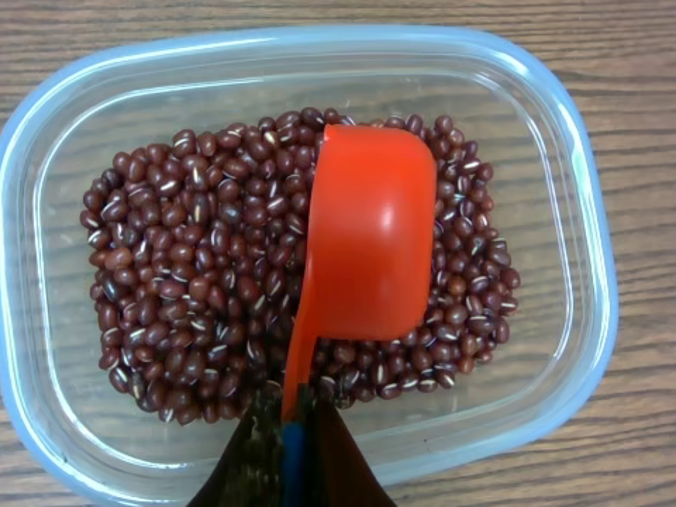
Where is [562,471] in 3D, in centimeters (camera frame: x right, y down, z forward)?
(9.6, 9.3, 20.2)

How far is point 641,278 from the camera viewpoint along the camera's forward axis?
0.718 feet

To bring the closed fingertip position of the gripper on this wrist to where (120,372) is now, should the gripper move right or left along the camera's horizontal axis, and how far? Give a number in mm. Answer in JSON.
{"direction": "left", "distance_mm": 56}

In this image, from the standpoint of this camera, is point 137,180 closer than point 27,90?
Yes

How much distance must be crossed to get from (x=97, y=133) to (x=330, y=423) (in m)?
0.149

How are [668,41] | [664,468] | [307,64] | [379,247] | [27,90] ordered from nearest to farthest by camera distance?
[379,247], [307,64], [27,90], [664,468], [668,41]

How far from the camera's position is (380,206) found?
102 mm

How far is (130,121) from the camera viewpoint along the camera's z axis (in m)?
0.171

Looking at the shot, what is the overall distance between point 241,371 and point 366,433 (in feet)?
0.240

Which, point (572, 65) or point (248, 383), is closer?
point (248, 383)

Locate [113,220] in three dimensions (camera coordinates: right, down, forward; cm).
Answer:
(-6.7, -1.0, 13.1)

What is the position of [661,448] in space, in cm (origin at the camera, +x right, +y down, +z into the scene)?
(14.3, 8.7, 21.3)

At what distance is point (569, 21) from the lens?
22.3 cm

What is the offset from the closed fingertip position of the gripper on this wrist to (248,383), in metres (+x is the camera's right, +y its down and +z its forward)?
(-0.019, 0.004, 0.038)

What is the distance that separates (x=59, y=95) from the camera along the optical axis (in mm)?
103

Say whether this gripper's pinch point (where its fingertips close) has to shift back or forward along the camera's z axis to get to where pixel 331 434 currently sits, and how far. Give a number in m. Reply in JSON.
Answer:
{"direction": "back", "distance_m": 0.021}

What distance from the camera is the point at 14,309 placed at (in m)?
0.098

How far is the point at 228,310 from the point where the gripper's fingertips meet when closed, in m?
0.047

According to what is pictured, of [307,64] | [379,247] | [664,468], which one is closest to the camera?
[379,247]

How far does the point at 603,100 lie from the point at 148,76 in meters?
0.207

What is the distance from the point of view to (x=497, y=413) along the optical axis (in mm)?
128

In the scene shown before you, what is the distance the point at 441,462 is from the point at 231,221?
8.7 cm

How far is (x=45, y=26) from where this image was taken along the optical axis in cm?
17.3

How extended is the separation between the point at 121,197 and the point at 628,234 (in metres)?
0.217

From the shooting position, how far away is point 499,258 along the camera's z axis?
0.155 metres

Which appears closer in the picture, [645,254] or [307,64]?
[307,64]

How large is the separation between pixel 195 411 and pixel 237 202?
62mm
